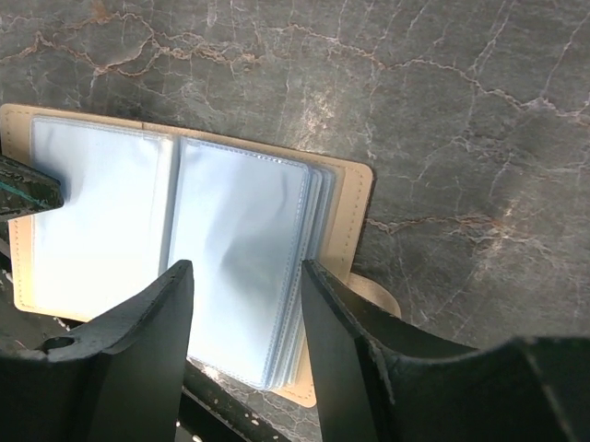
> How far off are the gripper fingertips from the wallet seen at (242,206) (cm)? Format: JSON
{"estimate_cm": 2.5}
